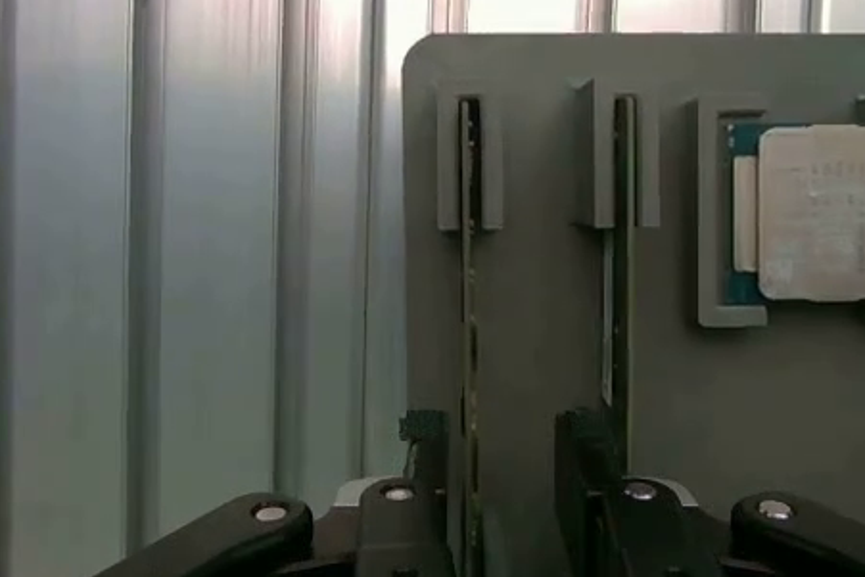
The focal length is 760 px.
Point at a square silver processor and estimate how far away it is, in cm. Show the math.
Position in the image: (837, 190)
Opposite edges: (836, 125), (836, 301)
Size in the image = 301 - 125 = 176 px
True size ≈ 4.4 cm
Distance = focal length × true size / size in the image = 760 × 4.4 / 176 = 19.0 cm
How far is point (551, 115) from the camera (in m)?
0.195
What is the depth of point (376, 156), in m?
0.204
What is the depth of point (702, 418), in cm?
19.8
